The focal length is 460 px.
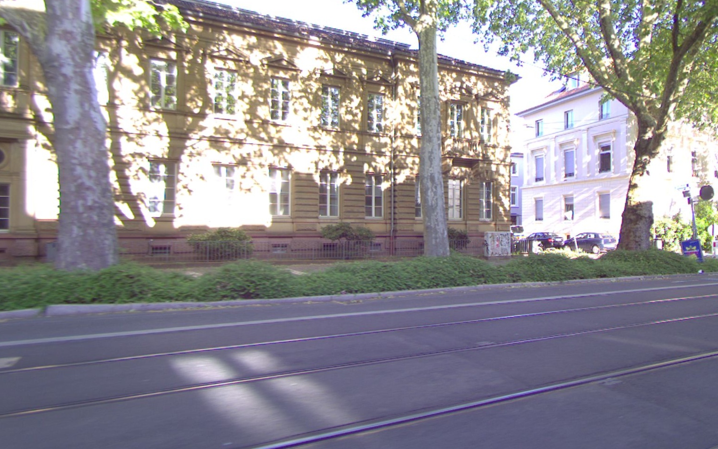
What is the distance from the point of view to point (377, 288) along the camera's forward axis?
11228 millimetres

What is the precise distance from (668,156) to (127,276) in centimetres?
4009

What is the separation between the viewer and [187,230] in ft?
66.8

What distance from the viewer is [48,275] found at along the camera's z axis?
29.4ft

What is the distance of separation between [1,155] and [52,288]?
11938mm

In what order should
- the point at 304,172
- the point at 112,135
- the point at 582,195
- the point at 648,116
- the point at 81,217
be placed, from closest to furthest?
1. the point at 81,217
2. the point at 648,116
3. the point at 112,135
4. the point at 304,172
5. the point at 582,195

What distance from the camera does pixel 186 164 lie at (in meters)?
20.5

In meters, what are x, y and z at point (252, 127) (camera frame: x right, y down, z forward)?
(-4.84, -4.32, 21.67)

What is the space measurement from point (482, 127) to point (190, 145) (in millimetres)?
16010

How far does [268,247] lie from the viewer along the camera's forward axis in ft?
71.9

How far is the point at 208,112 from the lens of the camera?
20752 millimetres

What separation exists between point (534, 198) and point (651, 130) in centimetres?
2677

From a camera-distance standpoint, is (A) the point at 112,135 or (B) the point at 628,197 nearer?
(B) the point at 628,197

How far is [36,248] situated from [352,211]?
12817 millimetres

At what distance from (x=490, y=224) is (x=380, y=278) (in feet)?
56.1

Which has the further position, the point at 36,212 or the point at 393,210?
the point at 393,210

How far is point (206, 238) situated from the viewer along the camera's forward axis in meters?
18.1

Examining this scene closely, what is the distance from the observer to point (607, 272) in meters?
14.5

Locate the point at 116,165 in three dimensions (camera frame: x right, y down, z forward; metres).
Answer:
(-9.73, -2.29, 19.41)

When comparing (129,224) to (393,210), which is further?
(393,210)

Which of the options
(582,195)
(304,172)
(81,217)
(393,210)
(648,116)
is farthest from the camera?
(582,195)

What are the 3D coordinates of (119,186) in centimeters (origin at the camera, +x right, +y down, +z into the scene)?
(-961, -149, 1944)

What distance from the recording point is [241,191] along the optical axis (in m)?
21.3
